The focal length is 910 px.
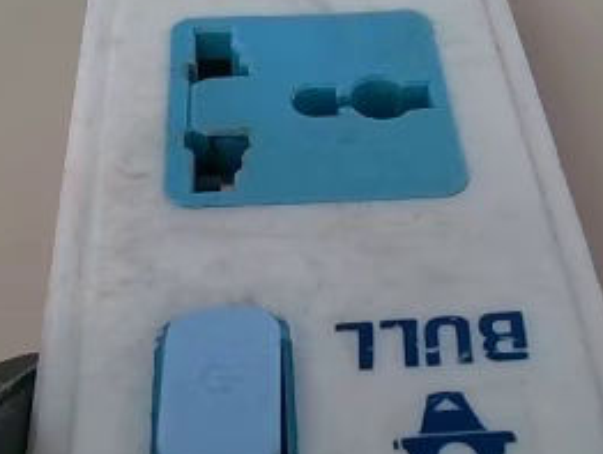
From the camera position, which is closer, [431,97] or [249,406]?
[249,406]

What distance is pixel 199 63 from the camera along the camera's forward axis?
0.372 feet

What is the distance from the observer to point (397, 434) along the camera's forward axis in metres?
0.078

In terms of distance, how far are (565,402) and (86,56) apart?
7.0 cm

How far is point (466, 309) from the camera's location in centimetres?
8.6

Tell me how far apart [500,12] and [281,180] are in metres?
0.041

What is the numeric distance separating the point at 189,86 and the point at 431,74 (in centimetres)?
2.8

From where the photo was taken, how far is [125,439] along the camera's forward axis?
7.6 cm

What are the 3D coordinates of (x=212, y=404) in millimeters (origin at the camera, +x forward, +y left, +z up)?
(76, 8, -15)

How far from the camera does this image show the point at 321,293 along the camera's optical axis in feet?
0.287

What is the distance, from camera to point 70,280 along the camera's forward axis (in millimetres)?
89

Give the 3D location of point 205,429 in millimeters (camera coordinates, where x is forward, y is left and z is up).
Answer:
(75, 8, -17)

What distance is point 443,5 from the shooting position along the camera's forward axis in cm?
11.9

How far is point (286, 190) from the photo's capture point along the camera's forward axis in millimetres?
96

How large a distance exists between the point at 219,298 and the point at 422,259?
2.0 cm

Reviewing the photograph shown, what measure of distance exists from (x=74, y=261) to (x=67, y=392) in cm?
1.6

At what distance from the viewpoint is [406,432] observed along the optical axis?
3.06 inches

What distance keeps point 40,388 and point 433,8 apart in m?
0.070

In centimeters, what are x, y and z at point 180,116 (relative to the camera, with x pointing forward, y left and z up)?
(10.4, 1.4, 1.2)
